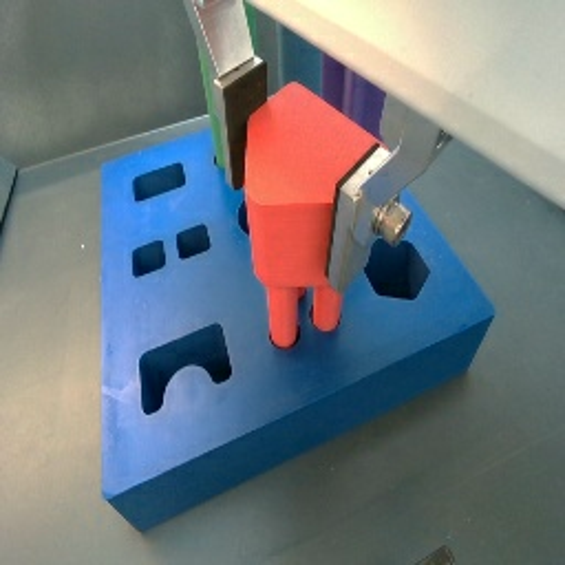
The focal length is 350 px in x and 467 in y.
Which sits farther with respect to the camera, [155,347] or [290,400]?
[155,347]

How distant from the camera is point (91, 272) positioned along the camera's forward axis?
311mm

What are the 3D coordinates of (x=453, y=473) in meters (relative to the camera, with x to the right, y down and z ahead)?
(0.107, 0.087, 0.206)

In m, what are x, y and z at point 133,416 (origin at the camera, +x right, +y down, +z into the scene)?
(-0.077, 0.054, 0.185)

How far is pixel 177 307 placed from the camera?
22.0cm

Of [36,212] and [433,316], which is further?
[36,212]

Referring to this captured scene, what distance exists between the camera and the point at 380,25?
74 mm

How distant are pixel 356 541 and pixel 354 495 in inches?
0.73

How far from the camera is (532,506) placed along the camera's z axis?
195 millimetres

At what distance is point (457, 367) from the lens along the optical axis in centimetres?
22.7

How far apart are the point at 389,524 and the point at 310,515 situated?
0.04 metres

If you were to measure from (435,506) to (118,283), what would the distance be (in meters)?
0.23

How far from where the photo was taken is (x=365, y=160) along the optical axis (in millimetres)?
126

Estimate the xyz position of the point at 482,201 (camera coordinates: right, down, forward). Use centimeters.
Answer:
(19.5, -5.7, 32.3)

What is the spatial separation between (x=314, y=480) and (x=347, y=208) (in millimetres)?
147

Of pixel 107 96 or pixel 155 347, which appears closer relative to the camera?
pixel 155 347

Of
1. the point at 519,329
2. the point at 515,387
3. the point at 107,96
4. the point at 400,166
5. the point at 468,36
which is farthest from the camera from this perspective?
the point at 107,96

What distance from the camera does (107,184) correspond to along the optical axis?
29.2 centimetres

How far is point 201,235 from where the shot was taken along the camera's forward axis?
263mm

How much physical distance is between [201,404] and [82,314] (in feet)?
0.53

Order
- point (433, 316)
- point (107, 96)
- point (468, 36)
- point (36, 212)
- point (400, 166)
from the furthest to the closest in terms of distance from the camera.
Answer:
point (107, 96) > point (36, 212) > point (433, 316) > point (400, 166) > point (468, 36)

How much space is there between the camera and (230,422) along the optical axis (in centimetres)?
17.9

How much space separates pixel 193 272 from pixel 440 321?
0.518 ft
